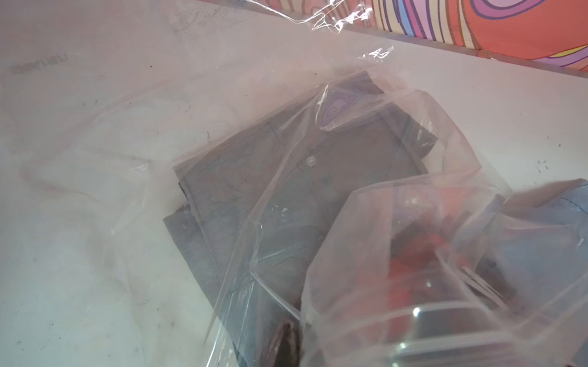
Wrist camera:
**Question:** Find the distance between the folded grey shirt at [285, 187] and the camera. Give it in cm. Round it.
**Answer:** ~28 cm

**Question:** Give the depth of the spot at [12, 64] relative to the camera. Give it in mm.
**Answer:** ~324 mm

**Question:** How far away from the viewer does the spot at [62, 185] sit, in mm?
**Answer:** ~285 mm

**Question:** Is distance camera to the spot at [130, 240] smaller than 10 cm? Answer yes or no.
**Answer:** No

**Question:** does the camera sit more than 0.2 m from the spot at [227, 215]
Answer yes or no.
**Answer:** Yes

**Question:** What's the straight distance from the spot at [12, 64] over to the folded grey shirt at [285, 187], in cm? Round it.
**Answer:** ~36 cm

